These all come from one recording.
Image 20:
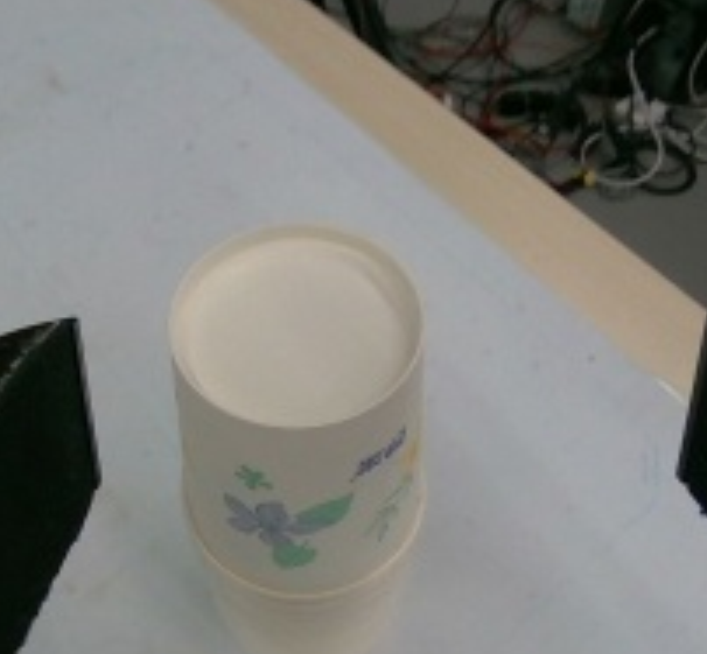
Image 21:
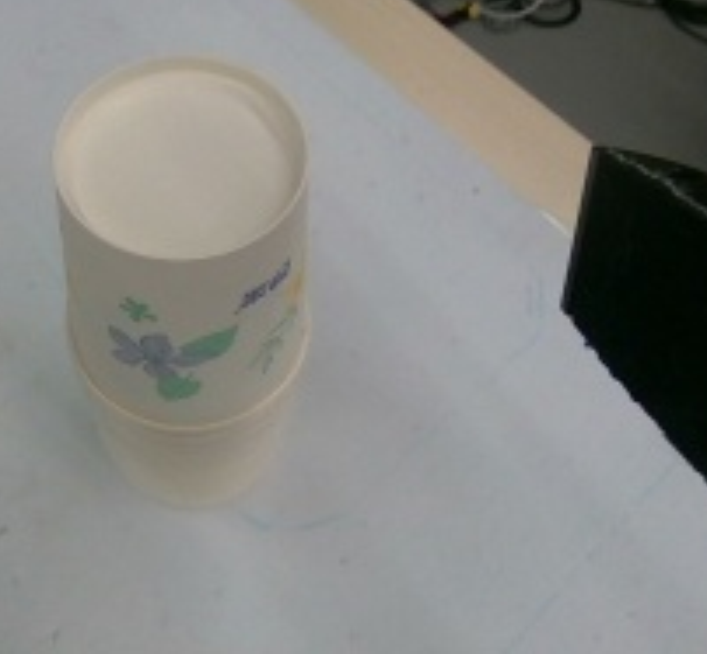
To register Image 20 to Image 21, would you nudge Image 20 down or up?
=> Up.
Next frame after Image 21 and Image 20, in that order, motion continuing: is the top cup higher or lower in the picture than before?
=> Lower.
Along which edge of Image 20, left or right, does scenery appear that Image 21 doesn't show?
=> Left.
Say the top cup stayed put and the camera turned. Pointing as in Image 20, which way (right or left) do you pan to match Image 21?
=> Right.
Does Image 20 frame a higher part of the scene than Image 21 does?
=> Yes.
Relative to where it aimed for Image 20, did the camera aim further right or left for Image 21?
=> Right.
